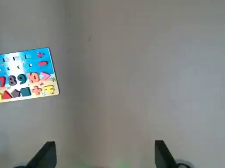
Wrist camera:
(1) Of the board @ <15, 71> and the spot at <13, 162>, which lies nearer to the camera?
Solution: The board @ <15, 71>.
(2) What's the distance from my viewpoint to the spot at <181, 116> (centimetres)? A rough figure will do.
Solution: 66 centimetres.
(3) How far away from the viewer does the spot at <5, 93> sit (centimetres)? A rough figure will do.
Solution: 65 centimetres.
